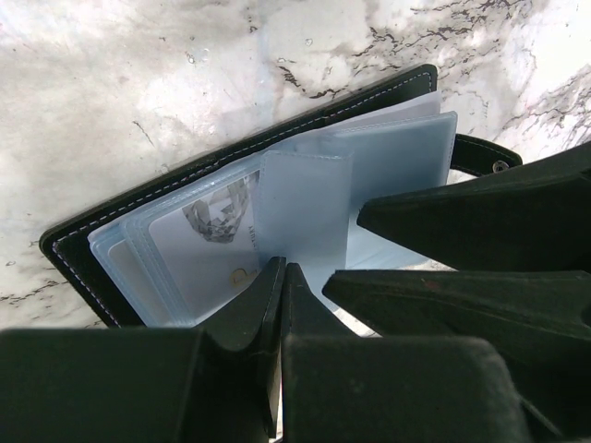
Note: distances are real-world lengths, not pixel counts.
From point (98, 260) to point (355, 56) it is 11.4cm.
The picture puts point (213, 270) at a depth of 13.2cm.
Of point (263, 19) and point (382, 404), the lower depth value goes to point (382, 404).
